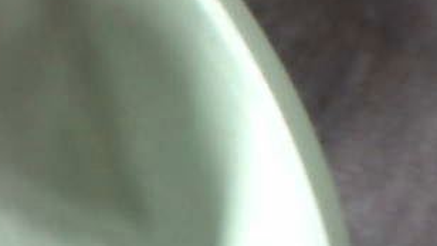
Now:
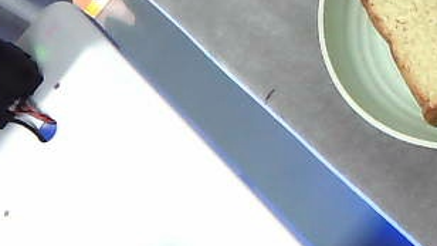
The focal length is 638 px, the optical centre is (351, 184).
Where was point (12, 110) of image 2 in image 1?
out of view
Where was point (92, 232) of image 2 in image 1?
out of view
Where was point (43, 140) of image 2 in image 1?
out of view
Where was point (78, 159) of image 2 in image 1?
out of view
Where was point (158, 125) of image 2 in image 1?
out of view
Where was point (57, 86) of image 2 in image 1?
out of view
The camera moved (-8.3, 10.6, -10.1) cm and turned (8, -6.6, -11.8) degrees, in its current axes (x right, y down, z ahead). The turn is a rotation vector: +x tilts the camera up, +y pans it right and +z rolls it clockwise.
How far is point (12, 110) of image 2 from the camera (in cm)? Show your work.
Same point in image 1: out of view, so can't triangulate
Estimated depth ≈ 49.9 cm
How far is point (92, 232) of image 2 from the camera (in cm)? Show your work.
Same point in image 1: out of view, so can't triangulate
Estimated depth ≈ 44.6 cm
